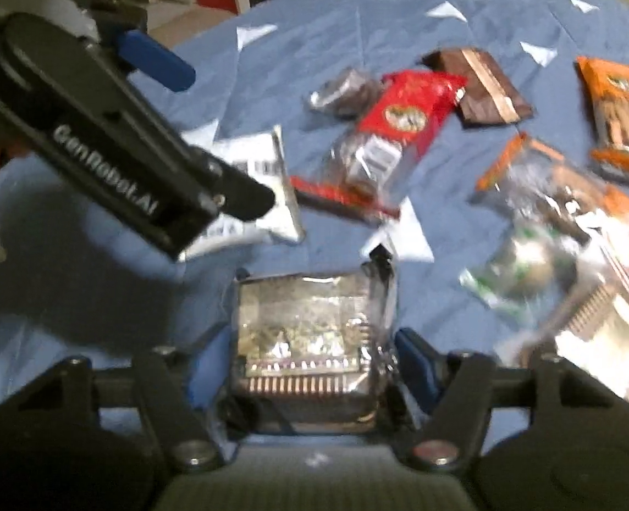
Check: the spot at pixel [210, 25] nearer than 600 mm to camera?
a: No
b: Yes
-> a
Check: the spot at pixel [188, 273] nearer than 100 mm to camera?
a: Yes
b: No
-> b
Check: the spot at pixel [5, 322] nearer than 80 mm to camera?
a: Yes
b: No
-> b
